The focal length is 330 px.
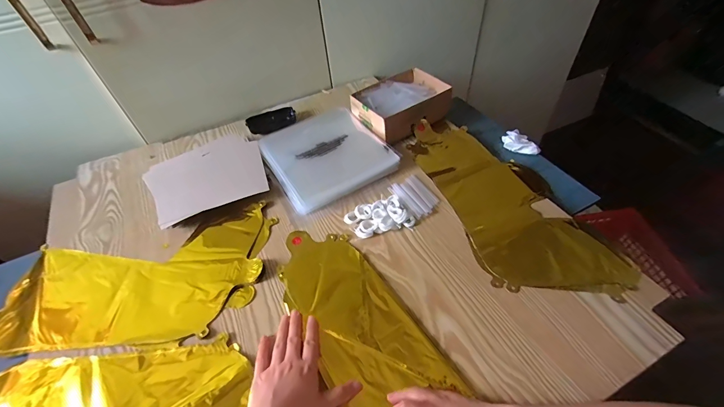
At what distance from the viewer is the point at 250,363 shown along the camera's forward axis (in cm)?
42.1

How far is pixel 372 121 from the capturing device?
68.4 centimetres

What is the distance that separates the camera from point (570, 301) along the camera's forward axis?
45.3 cm

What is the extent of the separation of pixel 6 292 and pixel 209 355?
0.404 m

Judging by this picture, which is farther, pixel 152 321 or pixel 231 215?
pixel 231 215

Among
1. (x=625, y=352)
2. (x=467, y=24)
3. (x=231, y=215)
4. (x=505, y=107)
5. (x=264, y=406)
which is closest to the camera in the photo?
(x=264, y=406)

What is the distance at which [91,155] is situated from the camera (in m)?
0.899

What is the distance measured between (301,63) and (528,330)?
0.741 m

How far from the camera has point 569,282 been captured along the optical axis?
47.9 cm

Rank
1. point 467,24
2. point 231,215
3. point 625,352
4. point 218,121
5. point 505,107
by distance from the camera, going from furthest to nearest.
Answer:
1. point 505,107
2. point 467,24
3. point 218,121
4. point 231,215
5. point 625,352

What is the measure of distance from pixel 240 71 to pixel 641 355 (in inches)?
34.58

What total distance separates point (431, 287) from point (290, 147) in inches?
15.50

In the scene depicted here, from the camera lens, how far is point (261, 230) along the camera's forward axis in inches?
22.43

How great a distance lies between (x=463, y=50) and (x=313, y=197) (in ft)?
2.699

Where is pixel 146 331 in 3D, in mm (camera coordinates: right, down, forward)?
(-303, 180, 462)

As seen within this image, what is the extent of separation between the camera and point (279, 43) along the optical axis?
2.526 ft

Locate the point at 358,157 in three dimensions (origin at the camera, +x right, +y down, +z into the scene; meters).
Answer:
(-0.007, -0.091, 0.643)

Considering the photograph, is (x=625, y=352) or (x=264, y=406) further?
(x=625, y=352)

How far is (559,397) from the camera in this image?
379mm

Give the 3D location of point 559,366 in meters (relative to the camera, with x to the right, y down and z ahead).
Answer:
(0.241, 0.199, 0.402)

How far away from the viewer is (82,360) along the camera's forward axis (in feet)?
1.448

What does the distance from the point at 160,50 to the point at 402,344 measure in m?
0.711
